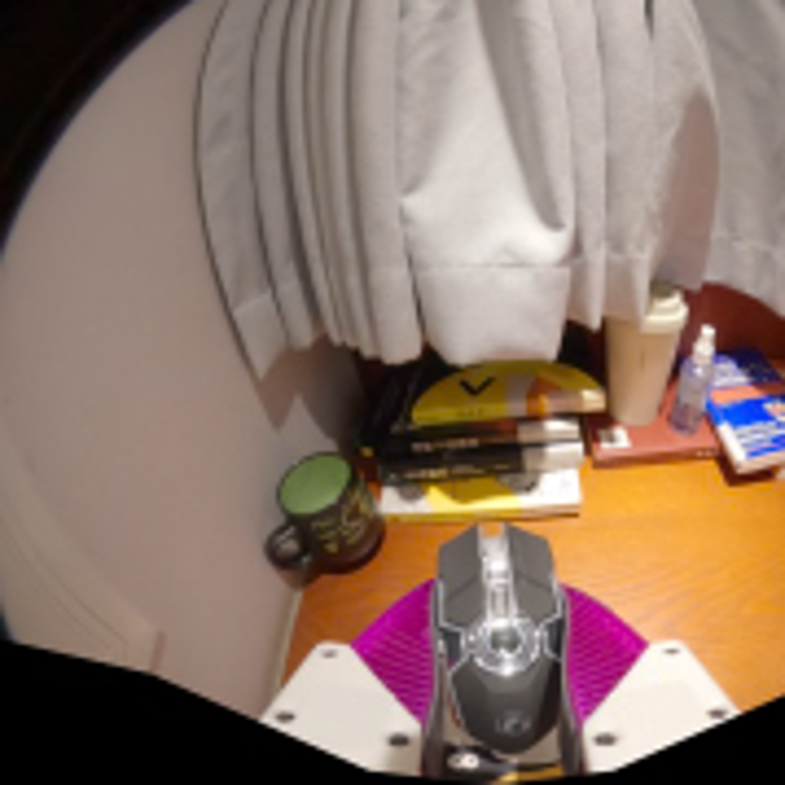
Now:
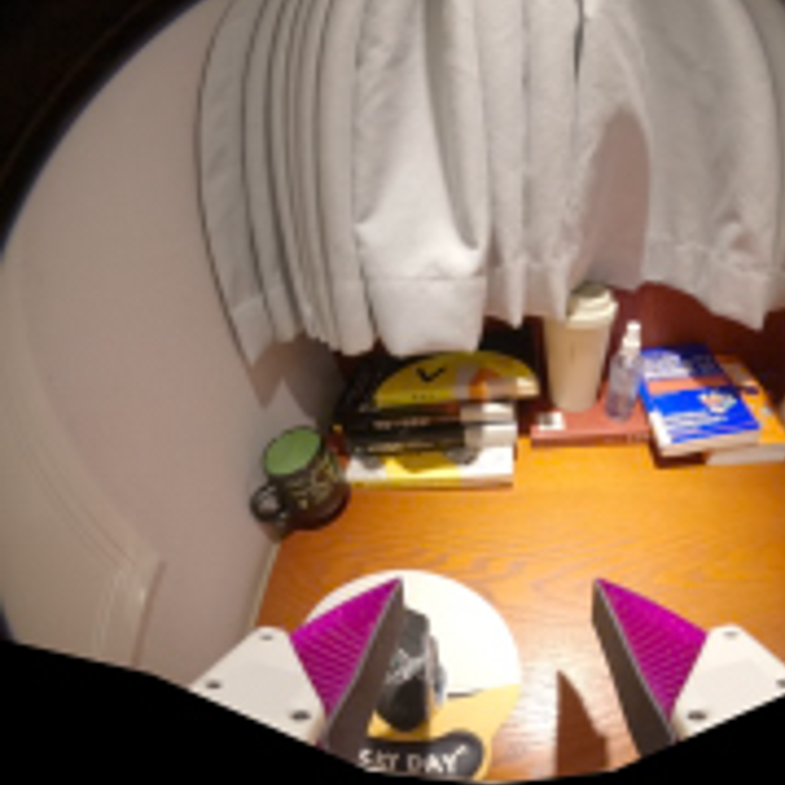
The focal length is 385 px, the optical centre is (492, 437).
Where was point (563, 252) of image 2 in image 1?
[647, 243]
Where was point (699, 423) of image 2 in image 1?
[769, 435]
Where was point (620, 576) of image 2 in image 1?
[710, 609]
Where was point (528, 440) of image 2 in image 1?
[590, 461]
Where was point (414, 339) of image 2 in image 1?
[480, 343]
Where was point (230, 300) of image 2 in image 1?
[233, 298]
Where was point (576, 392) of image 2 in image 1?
[641, 404]
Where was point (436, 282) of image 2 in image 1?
[510, 271]
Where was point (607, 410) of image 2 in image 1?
[673, 423]
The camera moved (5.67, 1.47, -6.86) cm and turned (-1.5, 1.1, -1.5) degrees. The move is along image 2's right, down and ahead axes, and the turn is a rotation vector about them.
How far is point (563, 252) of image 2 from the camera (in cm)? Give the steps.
Match in image 1: (647, 243)
Lens distortion: too large to triangulate
Estimated depth ≈ 32.8 cm
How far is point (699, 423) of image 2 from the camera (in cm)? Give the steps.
Match in image 1: (769, 435)
Lens distortion: too large to triangulate
Estimated depth ≈ 43.7 cm
